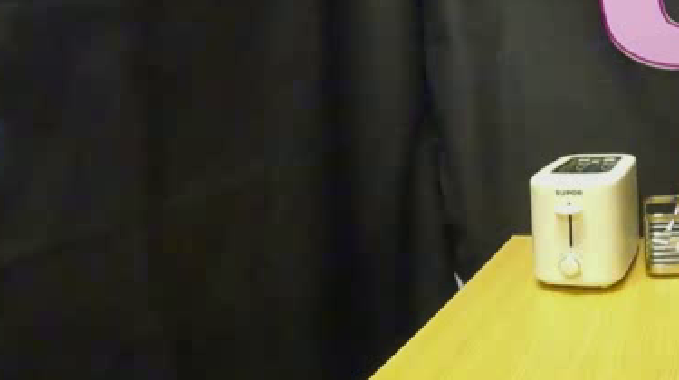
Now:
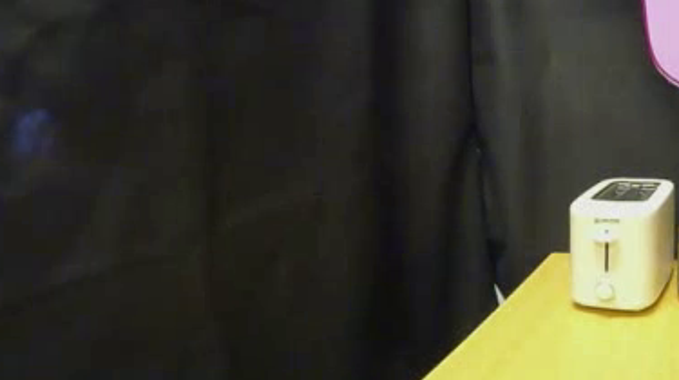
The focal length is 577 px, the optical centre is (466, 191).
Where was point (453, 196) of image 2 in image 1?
[408, 181]
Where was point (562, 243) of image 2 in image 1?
[523, 222]
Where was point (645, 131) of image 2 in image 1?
[602, 107]
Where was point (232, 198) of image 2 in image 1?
[176, 176]
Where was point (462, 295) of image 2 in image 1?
[421, 282]
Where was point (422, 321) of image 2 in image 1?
[382, 311]
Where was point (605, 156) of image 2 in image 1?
[563, 133]
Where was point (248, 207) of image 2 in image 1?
[193, 186]
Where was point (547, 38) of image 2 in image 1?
[500, 17]
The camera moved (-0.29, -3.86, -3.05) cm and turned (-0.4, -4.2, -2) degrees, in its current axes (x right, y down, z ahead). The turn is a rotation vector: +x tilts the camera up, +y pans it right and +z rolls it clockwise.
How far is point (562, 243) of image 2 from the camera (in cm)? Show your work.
Same point in image 1: (523, 222)
Lens distortion: too large to triangulate
Estimated depth ≈ 102.6 cm
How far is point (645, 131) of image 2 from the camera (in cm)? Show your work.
Same point in image 1: (602, 107)
Lens distortion: too large to triangulate
Estimated depth ≈ 91.4 cm
